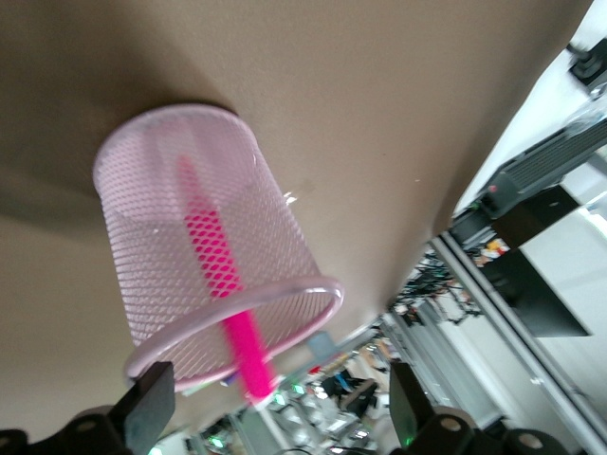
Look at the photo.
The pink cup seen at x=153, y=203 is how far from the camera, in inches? 5.8 in.
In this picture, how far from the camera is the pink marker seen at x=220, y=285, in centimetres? 14.0 cm.
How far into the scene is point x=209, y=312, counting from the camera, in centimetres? 12.9 cm.
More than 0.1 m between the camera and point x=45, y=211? Yes.
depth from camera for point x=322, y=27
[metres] 0.170 m.
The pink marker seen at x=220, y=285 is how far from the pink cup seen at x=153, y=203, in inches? 1.7 in.
